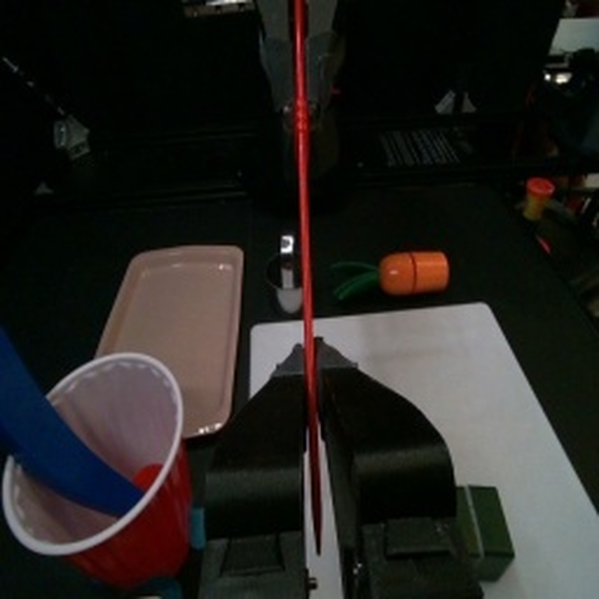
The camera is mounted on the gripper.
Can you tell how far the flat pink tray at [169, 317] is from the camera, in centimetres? 41.5 centimetres
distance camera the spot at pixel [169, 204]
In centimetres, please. 54.6 centimetres
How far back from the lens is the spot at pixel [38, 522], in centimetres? 19.5 centimetres
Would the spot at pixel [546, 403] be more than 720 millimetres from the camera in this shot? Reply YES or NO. NO
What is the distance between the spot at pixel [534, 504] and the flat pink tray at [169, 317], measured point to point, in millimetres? 373 millimetres
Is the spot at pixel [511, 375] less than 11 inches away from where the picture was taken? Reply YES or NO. NO
